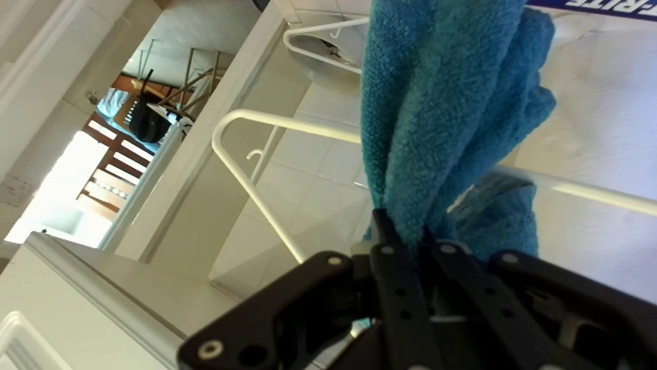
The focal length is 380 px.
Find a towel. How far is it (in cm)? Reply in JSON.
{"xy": [455, 103], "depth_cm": 13.4}
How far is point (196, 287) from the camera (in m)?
0.552
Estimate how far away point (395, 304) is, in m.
0.092
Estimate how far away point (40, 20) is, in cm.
130.8
